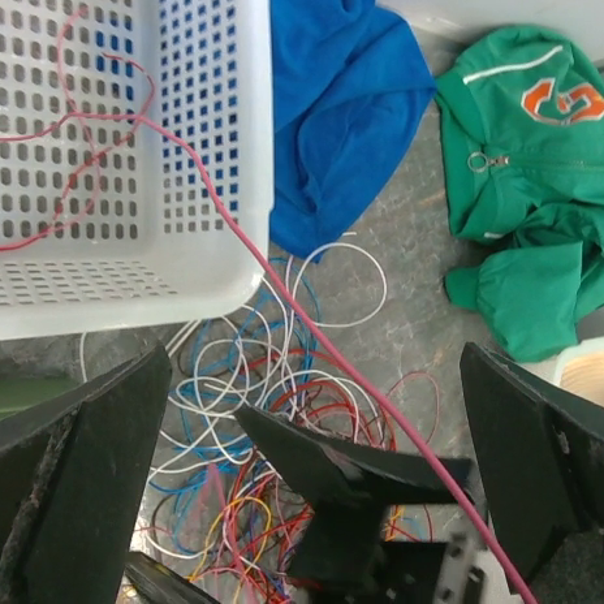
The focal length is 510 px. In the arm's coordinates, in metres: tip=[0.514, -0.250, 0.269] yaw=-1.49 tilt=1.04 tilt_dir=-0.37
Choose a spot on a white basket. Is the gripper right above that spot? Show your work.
White basket: at (93, 298)
Spot straight below the gripper: (150, 331)
Offset right in the picture ≈ -0.026 m
Offset up in the picture ≈ 0.017 m
Picture right, in the arm's axes = (cos(yaw), sin(yaw)) = (cos(-1.49), sin(-1.49)) = (0.081, -0.997)
Picture up, in the arm's axes = (-sin(yaw), cos(yaw)) = (0.997, 0.081)
Move = offset right × picture right + offset up × picture up = -0.026 × (0.081, -0.997) + 0.017 × (0.997, 0.081) = (0.015, 0.027) m
New position = tip + move = (0.514, -0.250) + (0.015, 0.027) = (0.529, -0.223) m
Distance to move = √(0.015² + 0.027²) = 0.031 m
Lined up (within 0.02 m)? 0.031 ≥ 0.02, so no
